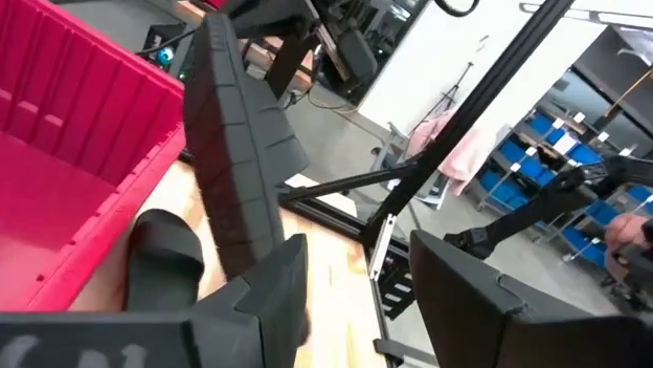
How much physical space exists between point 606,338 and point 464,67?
18.787 ft

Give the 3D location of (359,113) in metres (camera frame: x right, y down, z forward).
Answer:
(0.544, -1.150, 5.588)

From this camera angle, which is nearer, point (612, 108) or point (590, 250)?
point (612, 108)

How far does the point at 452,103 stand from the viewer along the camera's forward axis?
17.471 ft

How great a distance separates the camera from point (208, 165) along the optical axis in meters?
0.236

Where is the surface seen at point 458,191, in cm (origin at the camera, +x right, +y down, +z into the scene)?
(101.7, 5.7, 258.3)

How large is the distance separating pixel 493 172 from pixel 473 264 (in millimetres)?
5992

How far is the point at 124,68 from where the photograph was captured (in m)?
0.454

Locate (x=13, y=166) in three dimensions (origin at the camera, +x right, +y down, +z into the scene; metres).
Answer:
(-0.425, -0.024, 0.460)

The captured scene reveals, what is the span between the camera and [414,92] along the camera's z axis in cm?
534.1

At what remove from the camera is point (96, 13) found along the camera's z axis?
10.229ft

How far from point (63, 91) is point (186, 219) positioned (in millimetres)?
250

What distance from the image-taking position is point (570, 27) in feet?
14.449

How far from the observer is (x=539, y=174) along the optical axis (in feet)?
16.356

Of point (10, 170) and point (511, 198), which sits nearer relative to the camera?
point (10, 170)

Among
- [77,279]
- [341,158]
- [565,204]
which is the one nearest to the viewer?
[77,279]

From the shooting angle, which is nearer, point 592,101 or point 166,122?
point 166,122

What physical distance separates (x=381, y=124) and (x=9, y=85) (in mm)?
5412

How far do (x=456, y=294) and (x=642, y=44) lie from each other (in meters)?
6.558

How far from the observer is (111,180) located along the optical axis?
53.4 centimetres

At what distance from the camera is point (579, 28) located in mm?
4401

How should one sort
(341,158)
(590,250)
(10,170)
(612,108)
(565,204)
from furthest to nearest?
(590,250)
(612,108)
(341,158)
(565,204)
(10,170)

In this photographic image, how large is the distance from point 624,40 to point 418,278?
6.447 metres
